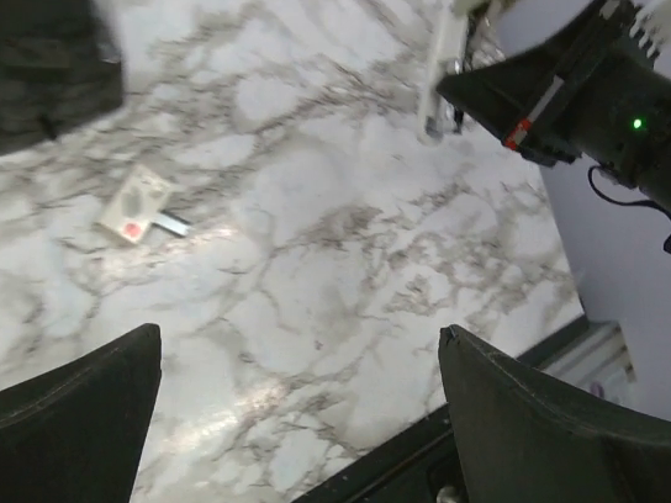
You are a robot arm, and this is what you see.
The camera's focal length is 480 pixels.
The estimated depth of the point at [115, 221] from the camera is 33.1 cm.
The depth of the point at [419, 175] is 53.2 cm.
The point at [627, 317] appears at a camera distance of 67.3 cm.
